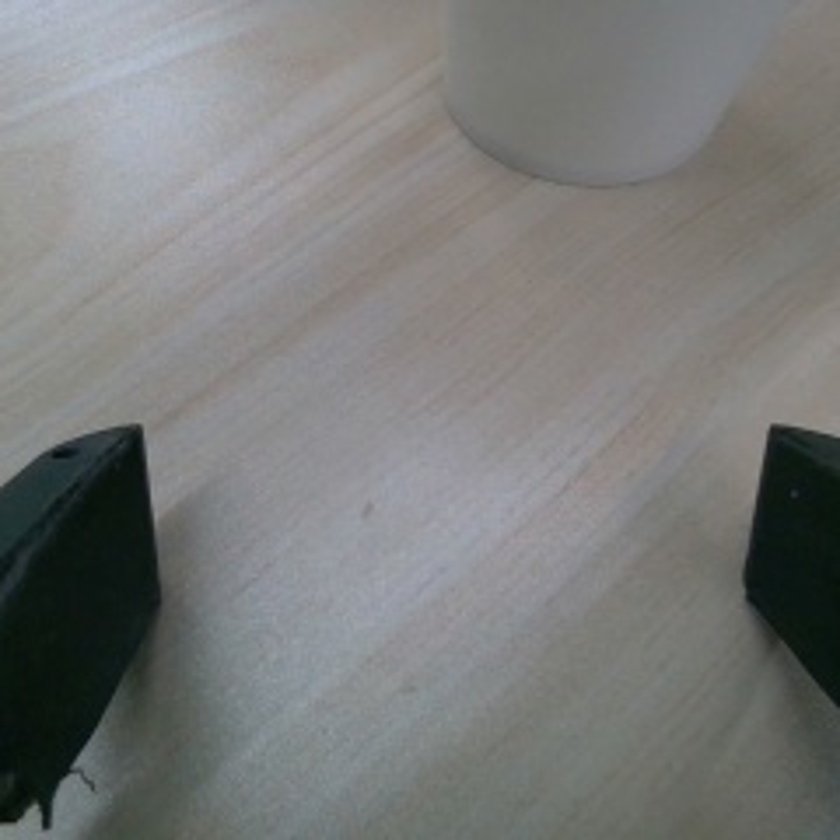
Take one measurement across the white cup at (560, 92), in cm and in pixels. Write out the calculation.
Physical size ≈ 5.2 cm
Opposite edges: (446, 92), (733, 92)
Size in pixels = 733 − 446 = 287 px
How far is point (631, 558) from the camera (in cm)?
10.6
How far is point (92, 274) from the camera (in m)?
0.13
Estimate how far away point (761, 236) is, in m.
0.14
